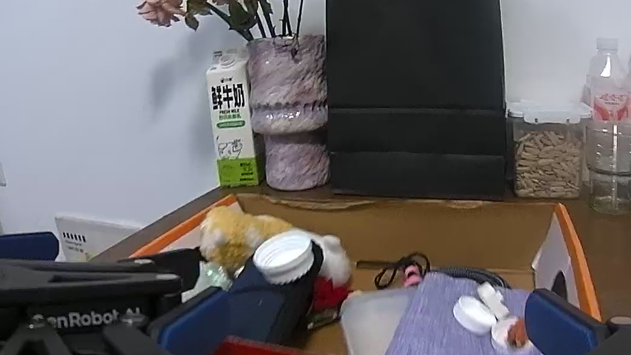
What gripper opening do I need for the white cap at 286,256? Reply in plain English.
To fit around the white cap at 286,256, the fingers should spread 4.0 centimetres.
What's the z-distance of the box at 228,92 from the camera? Reply in plain English.
The box at 228,92 has a depth from the camera of 71.9 centimetres.
At what distance from the camera does the white cap at 286,256 appear? Reply in plain English.
The depth of the white cap at 286,256 is 29.9 centimetres.
